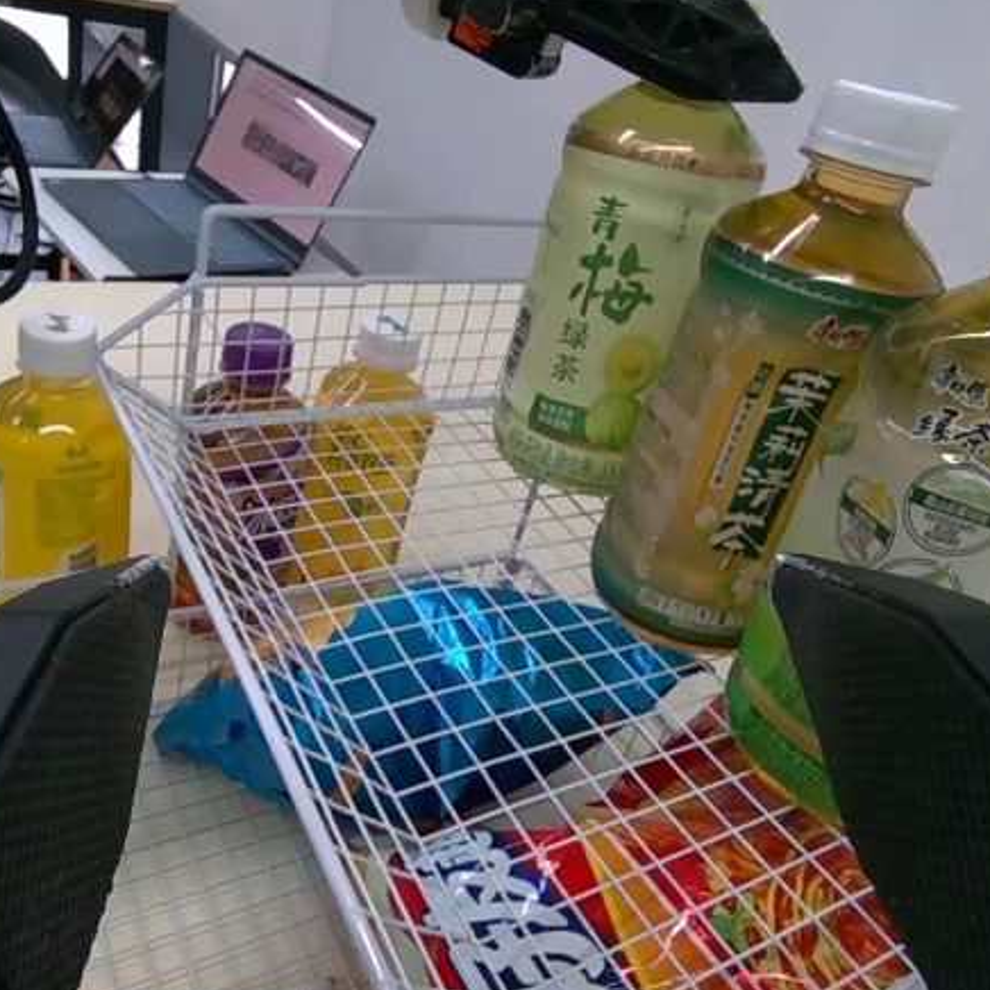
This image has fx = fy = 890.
Relative to the camera, is the white cap at (870, 128) closer or farther than the laptop at (284, 144)?
a: closer b: farther
a
Toward the white cap at (870, 128): does the purple cap at (255, 348) go closer to the camera or farther from the camera?
a: farther b: closer
b
Image question: is the purple cap at (255, 348) up or down from the laptop at (284, 144)?
a: down b: up
a
Taking the purple cap at (255, 348) as the fixed target, in which direction, right or left, must the white cap at (870, 128) travel within the frame?
a: right b: left
b
The laptop at (284, 144) stays where it is. Does the white cap at (870, 128) need to be moved left or right to reach it?
a: left b: right
a
To reach the white cap at (870, 128), which vertical direction in the picture must the purple cap at (255, 348) travel?
a: down b: up
b
